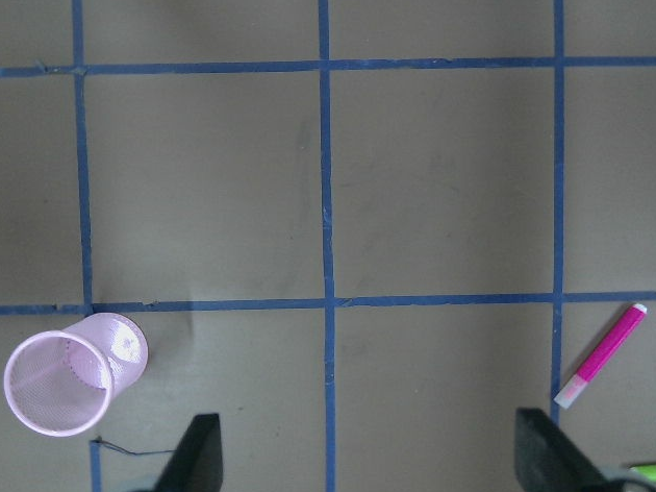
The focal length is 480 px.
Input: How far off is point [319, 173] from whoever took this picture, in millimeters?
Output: 493 millimeters
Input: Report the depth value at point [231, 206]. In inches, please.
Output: 19.4 inches
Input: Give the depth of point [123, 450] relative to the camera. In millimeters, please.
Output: 509 millimeters
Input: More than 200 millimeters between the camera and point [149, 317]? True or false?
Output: true
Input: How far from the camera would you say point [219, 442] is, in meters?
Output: 0.145 meters
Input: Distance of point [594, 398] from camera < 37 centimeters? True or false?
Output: false
